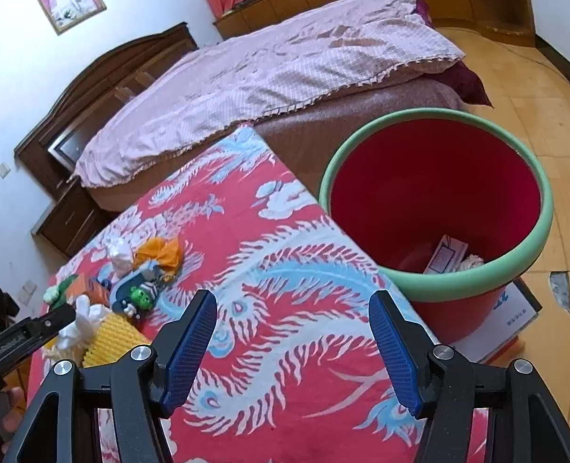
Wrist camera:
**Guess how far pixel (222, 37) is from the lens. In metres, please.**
Approximately 2.816 metres.

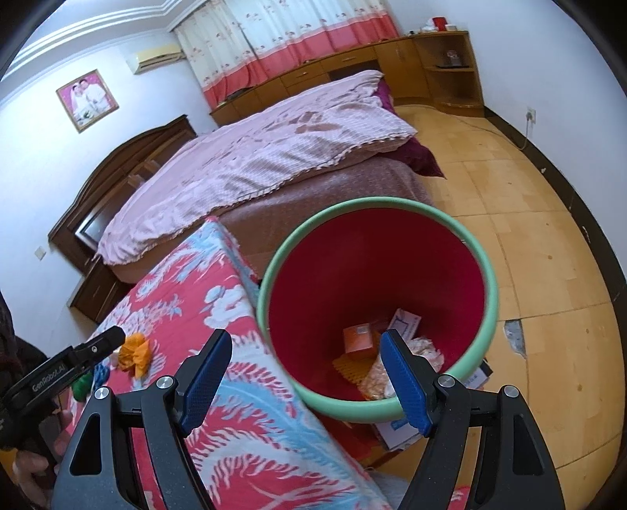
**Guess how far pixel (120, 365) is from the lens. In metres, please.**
Approximately 0.235 metres.

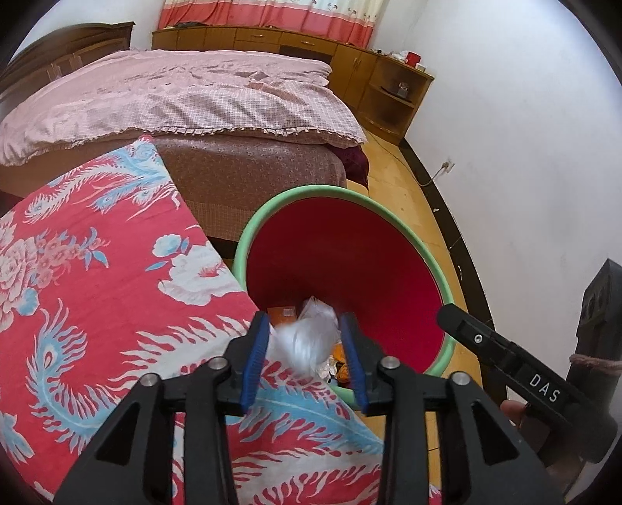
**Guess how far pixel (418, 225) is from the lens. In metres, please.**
Approximately 1.251 metres.

